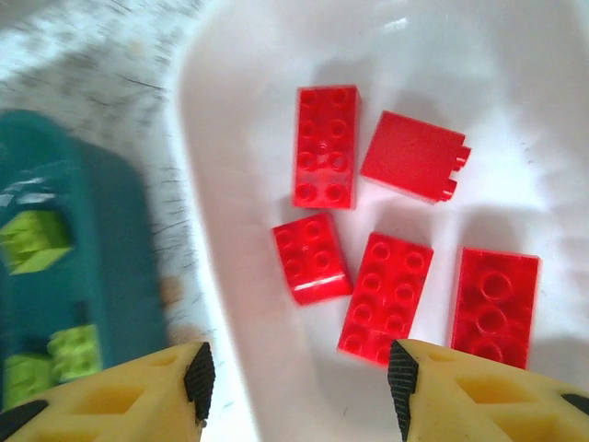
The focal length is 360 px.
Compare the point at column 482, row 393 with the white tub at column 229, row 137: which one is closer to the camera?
point at column 482, row 393

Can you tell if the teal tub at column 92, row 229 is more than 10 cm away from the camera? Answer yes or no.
yes

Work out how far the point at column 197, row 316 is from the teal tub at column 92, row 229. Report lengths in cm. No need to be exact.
9

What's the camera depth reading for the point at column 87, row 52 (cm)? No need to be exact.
26

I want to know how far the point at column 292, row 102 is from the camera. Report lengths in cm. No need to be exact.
21

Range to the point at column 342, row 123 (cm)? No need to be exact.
18

